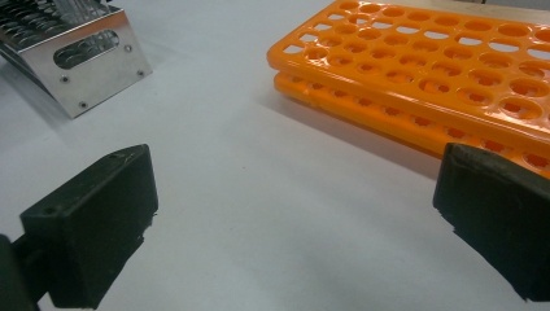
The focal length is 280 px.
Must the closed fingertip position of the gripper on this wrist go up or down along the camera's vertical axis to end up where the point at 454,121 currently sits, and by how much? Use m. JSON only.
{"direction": "up", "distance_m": 0.027}

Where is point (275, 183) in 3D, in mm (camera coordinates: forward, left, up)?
(202, -1, -20)

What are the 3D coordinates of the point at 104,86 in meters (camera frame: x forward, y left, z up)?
(0.301, 0.183, 0.074)

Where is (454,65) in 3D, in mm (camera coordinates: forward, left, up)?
(187, -121, 60)

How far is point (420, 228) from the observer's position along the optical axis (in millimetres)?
165

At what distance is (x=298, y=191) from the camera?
19.5 centimetres

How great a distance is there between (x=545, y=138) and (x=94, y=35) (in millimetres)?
372

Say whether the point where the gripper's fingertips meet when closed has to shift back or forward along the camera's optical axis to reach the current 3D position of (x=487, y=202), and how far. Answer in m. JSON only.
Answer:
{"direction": "back", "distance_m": 0.045}

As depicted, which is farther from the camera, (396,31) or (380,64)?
(396,31)

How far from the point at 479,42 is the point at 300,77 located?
0.145 m

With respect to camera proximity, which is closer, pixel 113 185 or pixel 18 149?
pixel 113 185

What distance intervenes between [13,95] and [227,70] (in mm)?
267

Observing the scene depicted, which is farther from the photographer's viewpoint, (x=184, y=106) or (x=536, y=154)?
(x=184, y=106)

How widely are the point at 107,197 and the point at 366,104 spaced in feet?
0.611

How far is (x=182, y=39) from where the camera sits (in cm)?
38.9

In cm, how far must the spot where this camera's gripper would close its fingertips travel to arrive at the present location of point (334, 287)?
7.7

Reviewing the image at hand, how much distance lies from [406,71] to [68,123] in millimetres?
318

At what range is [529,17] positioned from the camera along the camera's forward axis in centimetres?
34.2

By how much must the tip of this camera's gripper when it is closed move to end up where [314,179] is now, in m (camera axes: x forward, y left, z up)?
(0.087, -0.019, -0.011)

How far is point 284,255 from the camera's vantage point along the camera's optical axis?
6.48 inches

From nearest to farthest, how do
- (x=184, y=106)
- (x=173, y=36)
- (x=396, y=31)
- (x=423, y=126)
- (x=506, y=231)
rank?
(x=506, y=231) → (x=423, y=126) → (x=396, y=31) → (x=184, y=106) → (x=173, y=36)

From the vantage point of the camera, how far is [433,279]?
0.145 meters

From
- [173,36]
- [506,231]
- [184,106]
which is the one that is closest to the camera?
[506,231]

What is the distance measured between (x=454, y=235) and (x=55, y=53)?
35.2cm

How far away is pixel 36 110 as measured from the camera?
0.312 m

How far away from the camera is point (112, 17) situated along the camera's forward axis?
282mm

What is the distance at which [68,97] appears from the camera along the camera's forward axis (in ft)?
0.917
